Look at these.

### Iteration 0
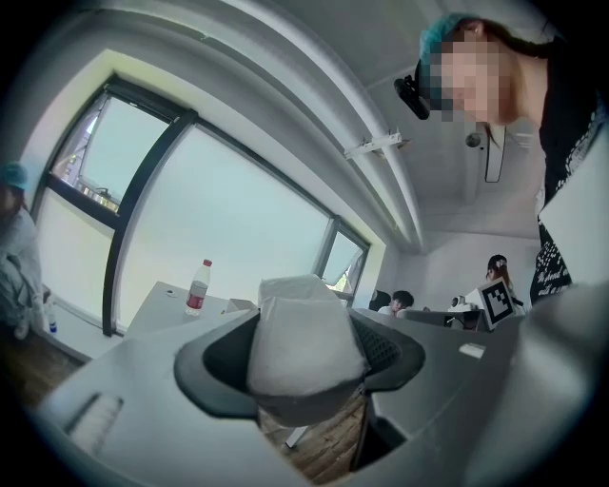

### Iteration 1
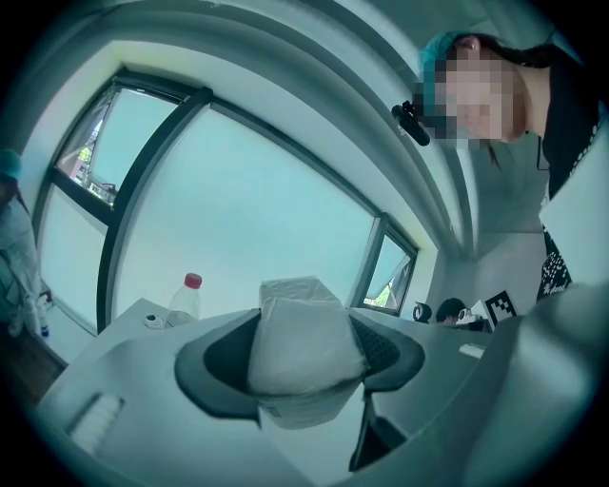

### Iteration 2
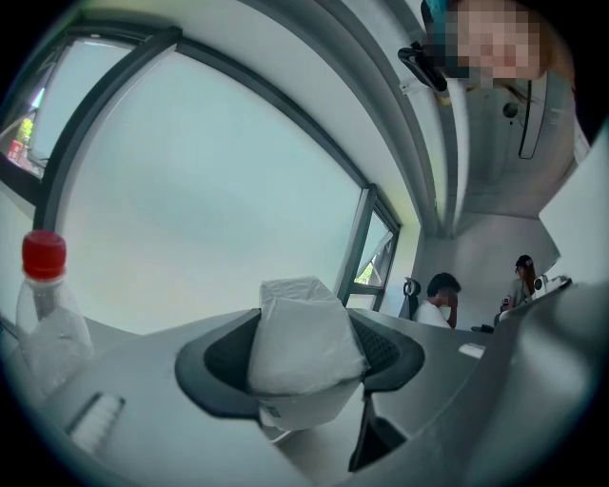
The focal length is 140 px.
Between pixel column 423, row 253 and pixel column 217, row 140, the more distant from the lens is pixel column 423, row 253.
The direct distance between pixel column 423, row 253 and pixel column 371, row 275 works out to 1.28 m.
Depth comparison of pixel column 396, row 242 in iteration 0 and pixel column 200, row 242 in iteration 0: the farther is pixel column 396, row 242 in iteration 0.
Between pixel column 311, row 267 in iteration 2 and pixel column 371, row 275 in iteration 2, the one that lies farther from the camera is pixel column 371, row 275 in iteration 2.
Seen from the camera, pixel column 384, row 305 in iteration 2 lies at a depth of 1.50 m.
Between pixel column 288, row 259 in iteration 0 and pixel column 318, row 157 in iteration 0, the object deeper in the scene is pixel column 288, row 259 in iteration 0.
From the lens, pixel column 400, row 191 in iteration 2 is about 1.03 m away.
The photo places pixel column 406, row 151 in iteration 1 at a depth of 0.75 m.
